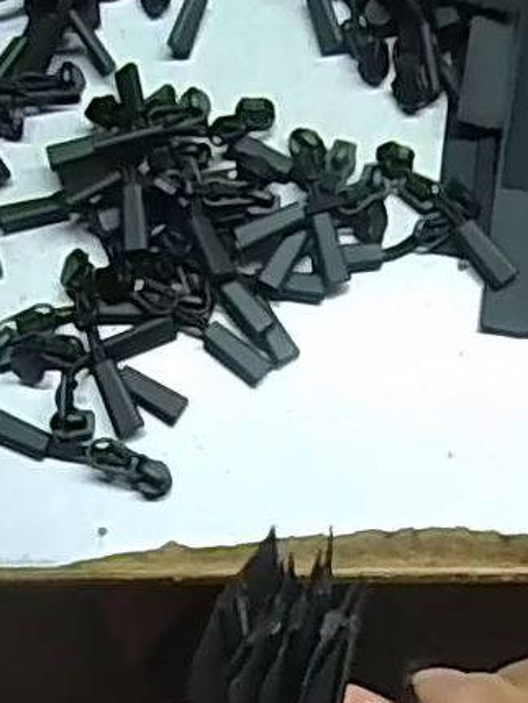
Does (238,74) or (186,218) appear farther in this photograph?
(238,74)

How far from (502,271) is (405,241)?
33 millimetres

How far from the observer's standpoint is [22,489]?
295 mm

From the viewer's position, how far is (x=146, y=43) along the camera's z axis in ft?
1.122

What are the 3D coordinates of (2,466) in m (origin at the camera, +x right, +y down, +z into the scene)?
(-0.082, 0.036, 0.297)

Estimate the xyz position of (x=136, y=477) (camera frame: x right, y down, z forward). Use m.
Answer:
(-0.039, 0.039, 0.290)

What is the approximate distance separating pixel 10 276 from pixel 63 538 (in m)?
0.089

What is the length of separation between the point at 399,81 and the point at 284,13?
0.052 metres

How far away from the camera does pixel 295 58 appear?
1.122 feet

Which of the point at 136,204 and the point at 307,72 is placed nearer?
the point at 136,204

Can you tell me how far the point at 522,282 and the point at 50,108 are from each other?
0.572ft

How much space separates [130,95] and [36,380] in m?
0.105

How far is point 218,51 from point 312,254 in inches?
3.46

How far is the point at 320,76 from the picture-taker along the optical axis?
1.117ft

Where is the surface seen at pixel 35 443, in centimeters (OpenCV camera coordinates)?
(-7.1, 2.9, 29.5)

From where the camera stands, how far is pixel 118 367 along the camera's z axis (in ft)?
0.992

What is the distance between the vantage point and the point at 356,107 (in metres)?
0.335

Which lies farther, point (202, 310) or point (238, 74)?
point (238, 74)

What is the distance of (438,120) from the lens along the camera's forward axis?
0.334m

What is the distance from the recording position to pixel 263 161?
325mm

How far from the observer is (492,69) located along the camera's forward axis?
325 millimetres
